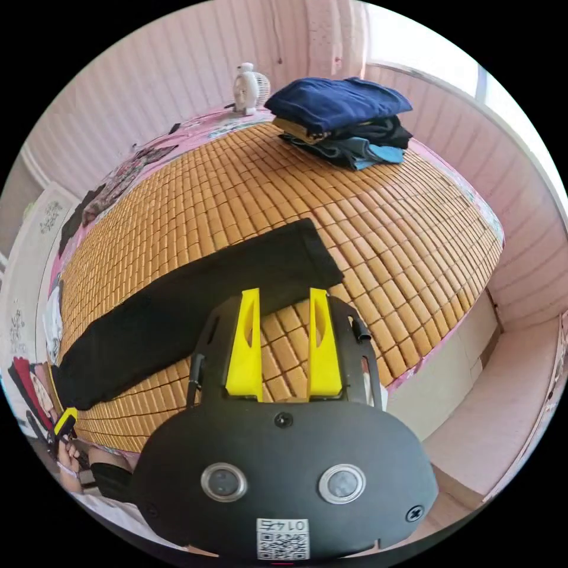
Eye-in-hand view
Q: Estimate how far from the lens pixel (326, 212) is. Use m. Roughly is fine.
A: approximately 0.23m
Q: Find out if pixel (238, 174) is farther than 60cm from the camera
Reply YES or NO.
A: NO
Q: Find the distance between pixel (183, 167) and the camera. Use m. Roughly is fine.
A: approximately 0.35m
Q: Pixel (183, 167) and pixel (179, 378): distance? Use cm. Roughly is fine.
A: approximately 53cm
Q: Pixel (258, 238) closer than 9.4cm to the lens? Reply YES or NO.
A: NO
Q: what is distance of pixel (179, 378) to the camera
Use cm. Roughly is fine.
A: approximately 17cm
